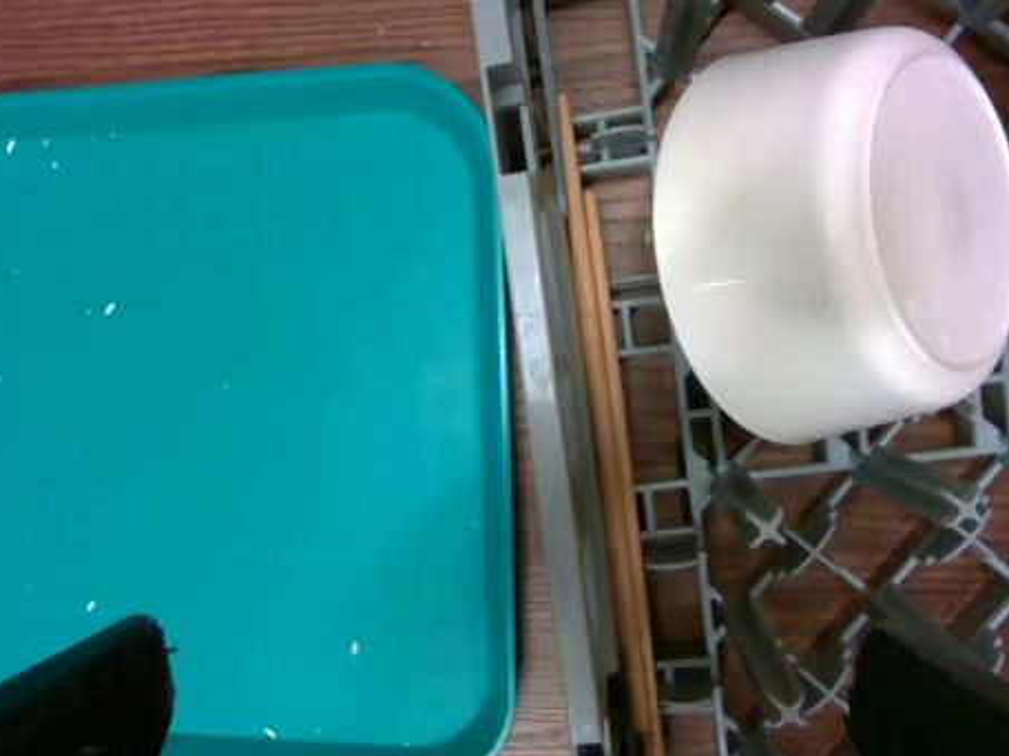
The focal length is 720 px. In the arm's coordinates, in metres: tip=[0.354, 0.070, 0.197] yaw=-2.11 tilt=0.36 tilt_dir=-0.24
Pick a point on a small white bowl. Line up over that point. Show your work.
Small white bowl: at (837, 208)
Going straight down, the gripper lands at: (553, 490)
Gap right in the picture ≈ 0.064 m
Gap up in the picture ≈ 0.071 m
Picture right, in the arm's axes = (cos(yaw), sin(yaw)) = (cos(-2.11), sin(-2.11)) = (-0.513, -0.858)
Picture up, in the arm's axes = (-sin(yaw), cos(yaw)) = (0.858, -0.513)
Move = gap right × picture right + gap up × picture up = 0.064 × (-0.513, -0.858) + 0.071 × (0.858, -0.513) = (0.028, -0.091) m
Goal = tip + move = (0.354, 0.070) + (0.028, -0.091) = (0.382, -0.021) m
Length of the move = √(0.028² + (-0.091)²) = 0.095 m
Lined up already (within 0.02 m)? 0.095 ≥ 0.02, so no
